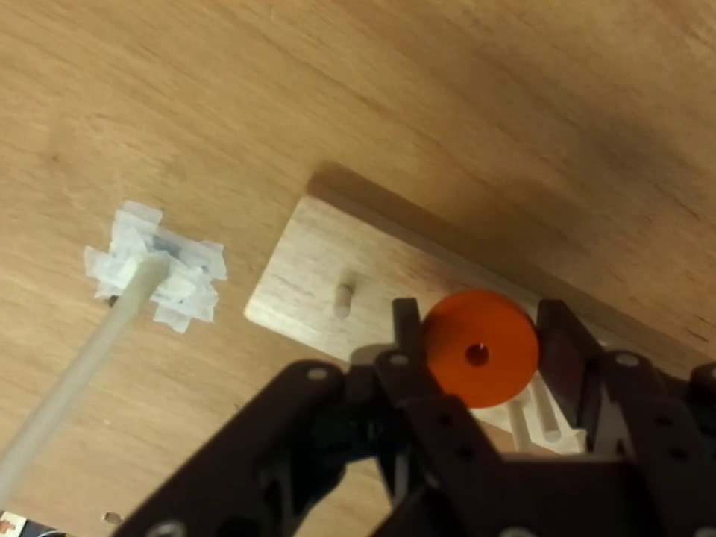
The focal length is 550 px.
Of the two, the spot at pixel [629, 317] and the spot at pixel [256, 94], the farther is the spot at pixel [629, 317].
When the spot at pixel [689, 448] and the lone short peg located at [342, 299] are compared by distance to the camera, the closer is the spot at pixel [689, 448].
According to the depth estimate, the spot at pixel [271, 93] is 163 mm from the camera.
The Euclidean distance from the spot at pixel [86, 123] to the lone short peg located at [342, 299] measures 96 mm.
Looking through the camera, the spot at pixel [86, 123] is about 172 mm away.
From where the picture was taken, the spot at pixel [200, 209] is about 184 mm away.
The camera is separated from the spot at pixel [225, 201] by 182 mm.
